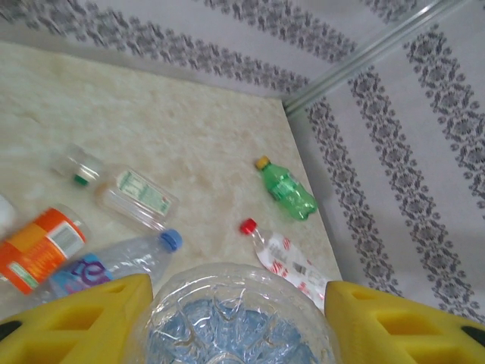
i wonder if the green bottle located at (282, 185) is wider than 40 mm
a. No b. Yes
b. Yes
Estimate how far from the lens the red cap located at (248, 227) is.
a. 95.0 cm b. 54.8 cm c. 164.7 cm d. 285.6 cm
b. 54.8 cm
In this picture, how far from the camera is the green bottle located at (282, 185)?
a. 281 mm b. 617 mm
b. 617 mm
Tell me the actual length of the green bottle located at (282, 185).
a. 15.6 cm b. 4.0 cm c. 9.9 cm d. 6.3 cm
a. 15.6 cm
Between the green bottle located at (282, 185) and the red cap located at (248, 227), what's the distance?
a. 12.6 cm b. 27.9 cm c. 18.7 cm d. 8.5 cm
a. 12.6 cm
